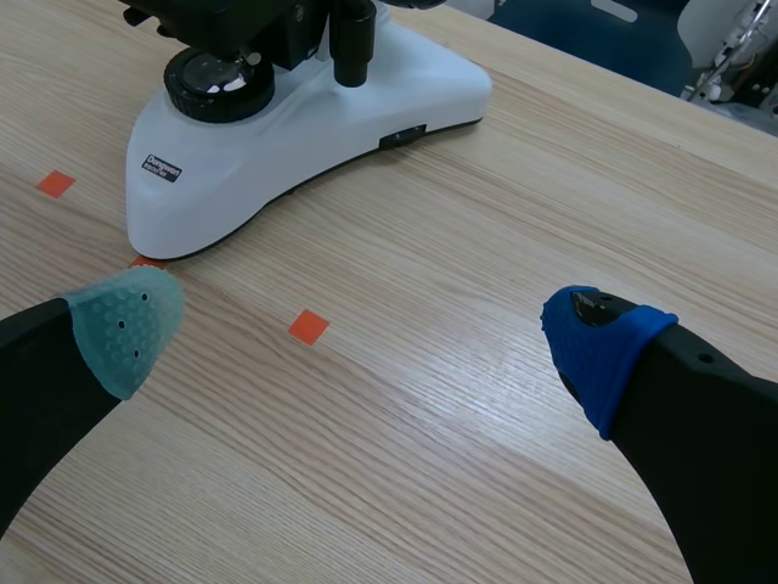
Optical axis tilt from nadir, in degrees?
29

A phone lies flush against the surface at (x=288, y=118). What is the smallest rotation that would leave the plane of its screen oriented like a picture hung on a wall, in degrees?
37

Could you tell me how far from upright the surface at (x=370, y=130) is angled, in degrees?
2

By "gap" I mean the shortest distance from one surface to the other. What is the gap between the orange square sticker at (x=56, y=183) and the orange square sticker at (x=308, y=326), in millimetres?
195

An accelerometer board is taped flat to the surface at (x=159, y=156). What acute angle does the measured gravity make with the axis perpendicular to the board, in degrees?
23

